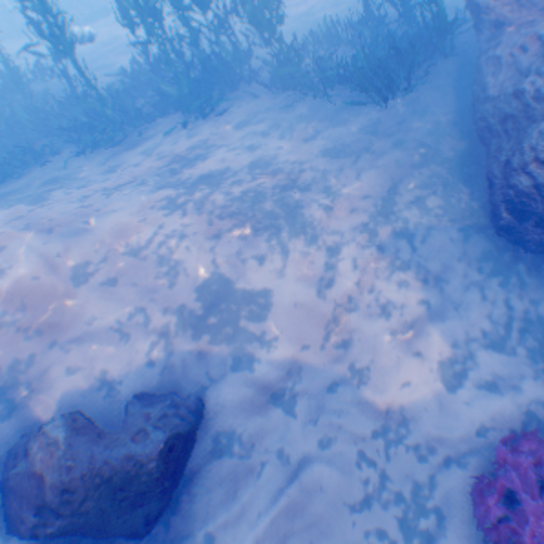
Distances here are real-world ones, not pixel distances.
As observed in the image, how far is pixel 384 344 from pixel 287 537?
8.51 feet

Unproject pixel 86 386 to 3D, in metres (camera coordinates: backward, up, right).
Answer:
(-8.60, -1.46, -2.45)

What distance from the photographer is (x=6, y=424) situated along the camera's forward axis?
841 centimetres

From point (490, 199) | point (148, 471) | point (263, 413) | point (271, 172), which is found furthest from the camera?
point (271, 172)

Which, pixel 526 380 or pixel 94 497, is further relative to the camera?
pixel 526 380

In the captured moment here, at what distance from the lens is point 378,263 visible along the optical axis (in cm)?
874

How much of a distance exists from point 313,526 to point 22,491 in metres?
3.15

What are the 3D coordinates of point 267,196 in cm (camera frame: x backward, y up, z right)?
(-997, 135, -4)

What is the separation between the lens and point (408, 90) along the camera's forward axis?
11188mm

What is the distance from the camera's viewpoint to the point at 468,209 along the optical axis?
904 cm

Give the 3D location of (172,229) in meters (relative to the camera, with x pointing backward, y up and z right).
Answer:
(-9.78, 0.77, -1.56)

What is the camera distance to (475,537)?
6721 millimetres

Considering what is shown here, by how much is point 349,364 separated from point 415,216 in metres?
2.69

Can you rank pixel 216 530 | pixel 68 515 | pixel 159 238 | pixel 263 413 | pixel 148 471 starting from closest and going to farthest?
1. pixel 148 471
2. pixel 68 515
3. pixel 216 530
4. pixel 263 413
5. pixel 159 238

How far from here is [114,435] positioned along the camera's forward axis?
21.7 feet

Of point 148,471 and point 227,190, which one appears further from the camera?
point 227,190

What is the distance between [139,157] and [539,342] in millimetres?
9318

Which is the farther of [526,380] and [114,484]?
[526,380]

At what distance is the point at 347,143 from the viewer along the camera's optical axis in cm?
1064

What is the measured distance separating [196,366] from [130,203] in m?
3.51

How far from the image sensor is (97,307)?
9.12 m

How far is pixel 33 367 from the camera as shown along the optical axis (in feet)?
28.7

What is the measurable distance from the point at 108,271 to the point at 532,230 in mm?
6408
